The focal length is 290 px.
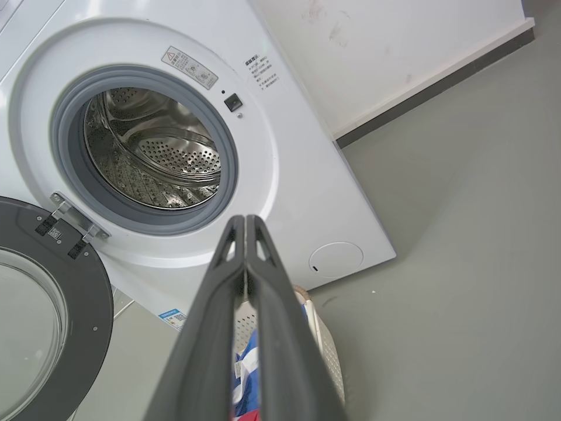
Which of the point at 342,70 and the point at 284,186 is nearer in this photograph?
the point at 284,186

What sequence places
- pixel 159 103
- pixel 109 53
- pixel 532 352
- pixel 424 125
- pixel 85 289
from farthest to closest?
pixel 424 125, pixel 159 103, pixel 85 289, pixel 532 352, pixel 109 53

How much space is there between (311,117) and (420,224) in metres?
0.418

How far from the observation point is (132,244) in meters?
0.609

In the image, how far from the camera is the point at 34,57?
370 mm

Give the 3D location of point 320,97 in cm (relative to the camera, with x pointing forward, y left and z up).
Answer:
(101.9, -13.6, 39.2)

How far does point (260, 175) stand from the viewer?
20.49 inches

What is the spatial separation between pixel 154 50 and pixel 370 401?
658 millimetres

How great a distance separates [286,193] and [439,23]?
80.3 centimetres

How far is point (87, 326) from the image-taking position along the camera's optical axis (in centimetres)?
52.2

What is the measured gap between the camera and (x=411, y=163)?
0.866m

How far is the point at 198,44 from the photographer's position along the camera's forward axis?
384 millimetres

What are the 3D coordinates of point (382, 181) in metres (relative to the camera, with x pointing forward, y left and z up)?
(0.882, -0.293, 0.085)

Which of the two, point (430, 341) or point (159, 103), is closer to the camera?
point (430, 341)

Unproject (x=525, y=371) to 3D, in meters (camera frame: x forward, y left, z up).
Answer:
(0.434, -0.345, -0.227)

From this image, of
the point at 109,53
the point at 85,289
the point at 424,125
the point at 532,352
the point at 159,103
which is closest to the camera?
the point at 109,53

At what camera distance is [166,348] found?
86.4 cm

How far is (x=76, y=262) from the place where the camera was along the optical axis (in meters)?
0.522

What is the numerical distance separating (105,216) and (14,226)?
157mm

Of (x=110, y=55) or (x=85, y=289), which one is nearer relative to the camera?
(x=110, y=55)

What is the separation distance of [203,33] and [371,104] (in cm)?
80.6

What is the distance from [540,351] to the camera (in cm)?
44.1

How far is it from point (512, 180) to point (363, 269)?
1.182 feet
